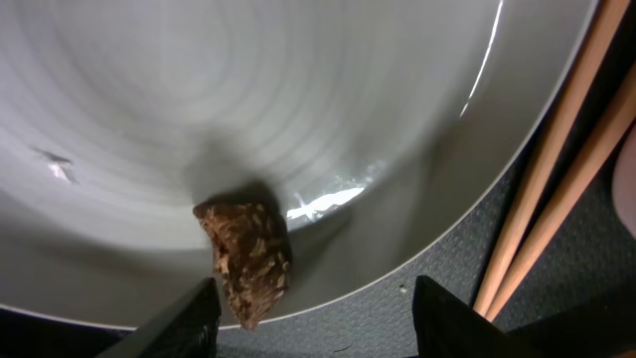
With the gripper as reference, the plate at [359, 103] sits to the right.
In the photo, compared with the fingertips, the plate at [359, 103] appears higher.
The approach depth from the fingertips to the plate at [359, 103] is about 23mm.
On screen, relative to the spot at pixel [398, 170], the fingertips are lower.
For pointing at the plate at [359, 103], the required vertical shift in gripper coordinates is up.
